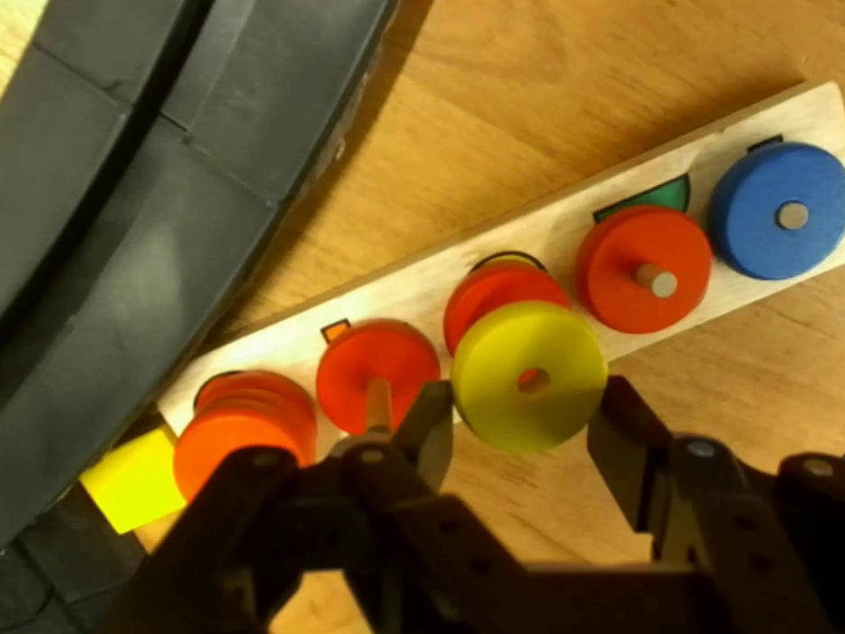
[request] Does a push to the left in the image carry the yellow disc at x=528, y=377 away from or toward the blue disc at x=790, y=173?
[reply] Away from
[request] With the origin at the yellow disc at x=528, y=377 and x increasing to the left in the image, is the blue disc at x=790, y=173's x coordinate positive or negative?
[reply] Negative
